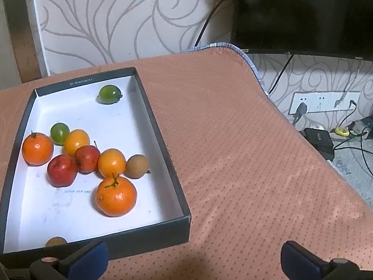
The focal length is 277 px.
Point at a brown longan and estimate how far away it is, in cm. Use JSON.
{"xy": [137, 166], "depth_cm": 28.5}
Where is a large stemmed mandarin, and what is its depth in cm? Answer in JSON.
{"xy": [115, 197], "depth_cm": 24.1}
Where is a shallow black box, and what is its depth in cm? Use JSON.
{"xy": [125, 244], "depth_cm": 21.5}
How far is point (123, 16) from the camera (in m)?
0.549
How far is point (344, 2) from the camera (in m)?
0.558
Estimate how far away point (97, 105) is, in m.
0.400
